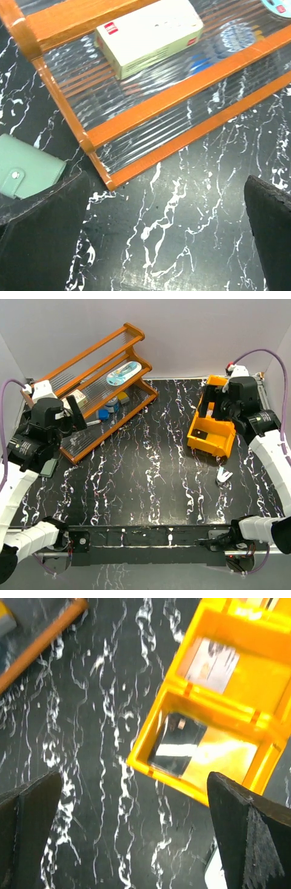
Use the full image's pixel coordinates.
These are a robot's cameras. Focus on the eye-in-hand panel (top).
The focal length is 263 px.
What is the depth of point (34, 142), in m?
0.417
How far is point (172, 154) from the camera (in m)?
0.454
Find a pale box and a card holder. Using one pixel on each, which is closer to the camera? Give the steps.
Pale box: at (149, 34), depth ≈ 27.8 cm
Card holder: at (20, 167), depth ≈ 38.9 cm
Compare the depths: 27.8 < 38.9
Closer: pale box
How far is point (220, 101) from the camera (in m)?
0.490
